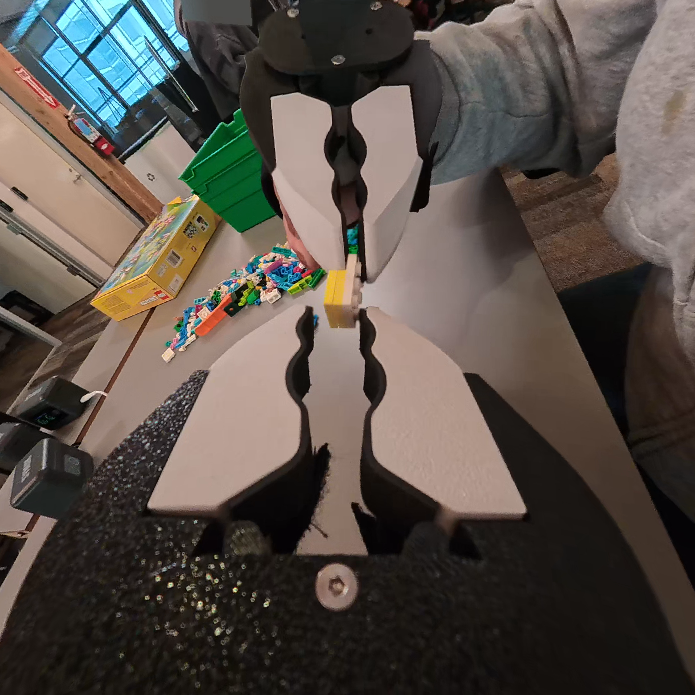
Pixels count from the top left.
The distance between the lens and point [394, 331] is 11.1 centimeters.
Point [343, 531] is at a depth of 22.4 centimeters.
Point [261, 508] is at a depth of 6.8 centimeters.
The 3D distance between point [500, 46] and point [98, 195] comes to 565.2 centimeters.
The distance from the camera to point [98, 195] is 445.3 centimeters.
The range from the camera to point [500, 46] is 23.8 centimeters.
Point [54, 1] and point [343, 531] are 641.3 centimeters apart.
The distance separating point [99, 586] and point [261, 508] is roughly 2.6 centimeters.
